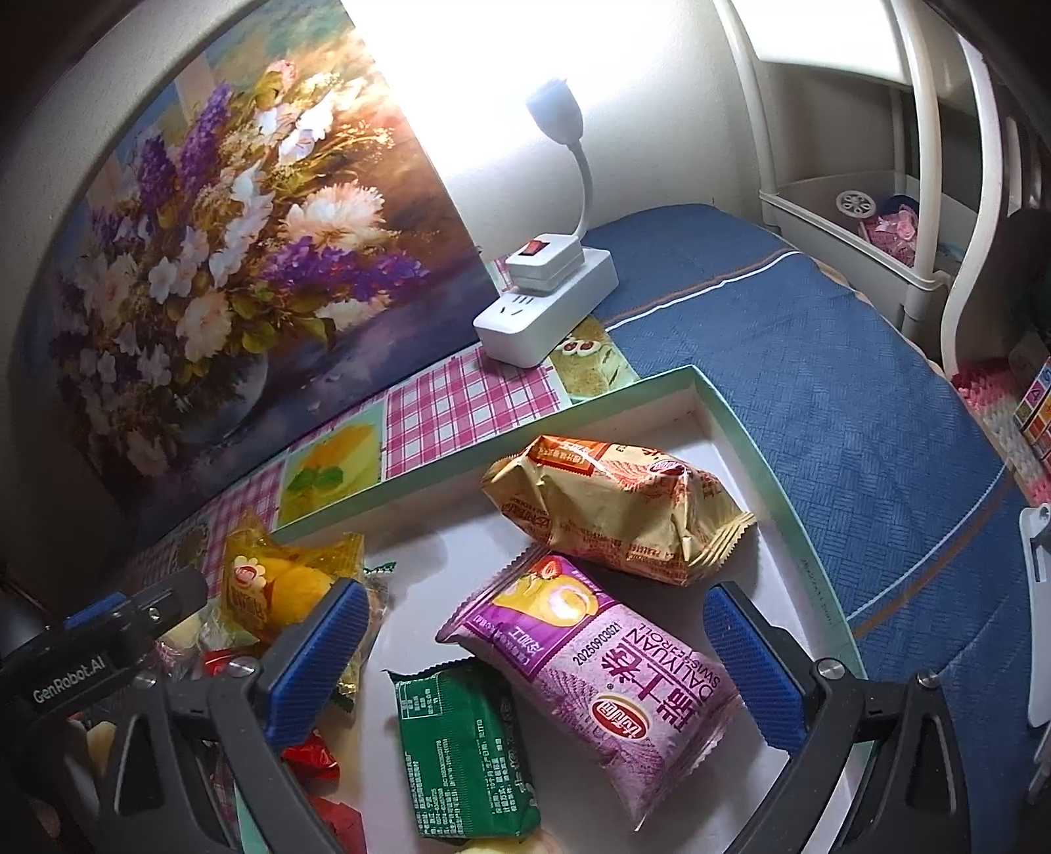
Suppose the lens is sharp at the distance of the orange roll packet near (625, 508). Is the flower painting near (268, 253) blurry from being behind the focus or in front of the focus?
behind the focus

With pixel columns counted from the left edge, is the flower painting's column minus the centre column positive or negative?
negative

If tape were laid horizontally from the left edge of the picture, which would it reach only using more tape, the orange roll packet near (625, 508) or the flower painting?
the orange roll packet

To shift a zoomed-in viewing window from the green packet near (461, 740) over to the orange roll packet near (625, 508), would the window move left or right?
right

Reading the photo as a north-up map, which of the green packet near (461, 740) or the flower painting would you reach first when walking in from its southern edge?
the green packet

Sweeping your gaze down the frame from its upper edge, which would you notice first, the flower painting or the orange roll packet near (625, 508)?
the flower painting

